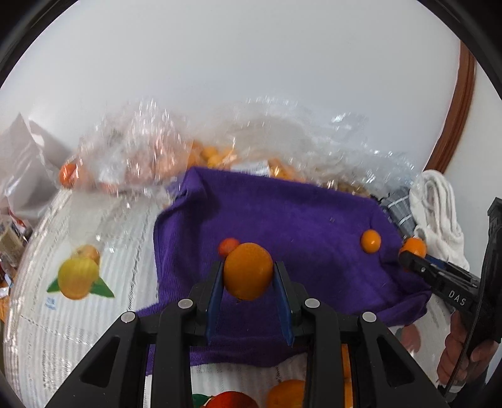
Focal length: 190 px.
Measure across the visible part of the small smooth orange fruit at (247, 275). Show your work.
Physical size ≈ 3.5 cm
Edges: (246, 300), (250, 242)
Apparent size = √((250 − 246)² + (300 − 242)²) = 58 px
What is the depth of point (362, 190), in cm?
34.5
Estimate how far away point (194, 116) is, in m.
0.285
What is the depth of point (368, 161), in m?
0.288
